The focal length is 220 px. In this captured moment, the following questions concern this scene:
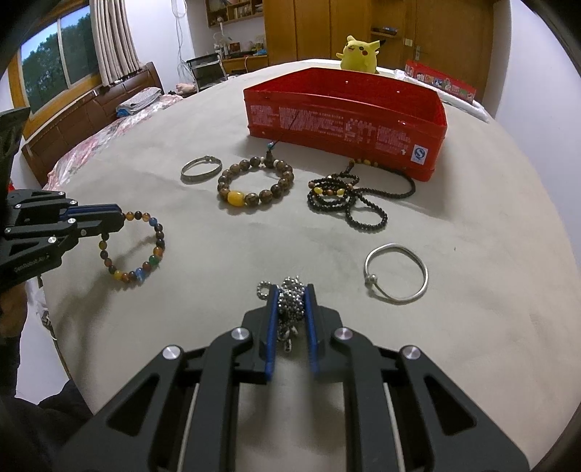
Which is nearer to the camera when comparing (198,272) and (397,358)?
(397,358)

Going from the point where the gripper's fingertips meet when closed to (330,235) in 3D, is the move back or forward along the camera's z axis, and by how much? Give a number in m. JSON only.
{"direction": "forward", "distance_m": 0.033}

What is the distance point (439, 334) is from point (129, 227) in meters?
0.28

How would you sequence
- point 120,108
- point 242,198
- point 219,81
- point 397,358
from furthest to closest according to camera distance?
point 219,81 → point 120,108 → point 242,198 → point 397,358

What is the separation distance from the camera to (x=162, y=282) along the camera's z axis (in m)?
0.14

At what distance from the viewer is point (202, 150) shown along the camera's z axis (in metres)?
0.26

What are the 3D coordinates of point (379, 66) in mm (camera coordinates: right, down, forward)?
(900, -1740, 1632)

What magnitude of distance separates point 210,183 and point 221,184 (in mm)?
27

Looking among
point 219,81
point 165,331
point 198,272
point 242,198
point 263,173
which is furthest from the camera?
point 219,81

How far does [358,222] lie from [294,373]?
0.12 m

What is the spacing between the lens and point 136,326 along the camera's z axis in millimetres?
120

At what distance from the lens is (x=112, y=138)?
51.83 inches

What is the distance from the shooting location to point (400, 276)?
13.7 cm

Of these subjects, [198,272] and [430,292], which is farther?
[198,272]

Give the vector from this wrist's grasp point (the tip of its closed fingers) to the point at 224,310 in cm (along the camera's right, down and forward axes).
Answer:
(-4.3, 0.9, 0.0)

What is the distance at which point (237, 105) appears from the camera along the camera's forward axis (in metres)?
0.38

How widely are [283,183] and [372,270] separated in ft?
0.34

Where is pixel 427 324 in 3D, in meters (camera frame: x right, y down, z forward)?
(0.086, 0.055, 0.114)

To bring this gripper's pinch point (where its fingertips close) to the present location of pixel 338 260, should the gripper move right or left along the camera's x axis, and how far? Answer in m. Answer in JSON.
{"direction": "right", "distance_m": 0.031}

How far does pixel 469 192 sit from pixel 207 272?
0.28 meters

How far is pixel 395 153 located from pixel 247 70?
270.5cm

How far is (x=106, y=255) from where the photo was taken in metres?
0.14

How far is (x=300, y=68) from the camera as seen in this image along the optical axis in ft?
2.28

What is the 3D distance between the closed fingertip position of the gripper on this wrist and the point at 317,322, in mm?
45

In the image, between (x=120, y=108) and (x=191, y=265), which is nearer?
(x=191, y=265)

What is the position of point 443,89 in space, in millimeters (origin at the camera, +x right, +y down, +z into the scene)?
(508, -495, 480)

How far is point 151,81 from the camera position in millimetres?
1722
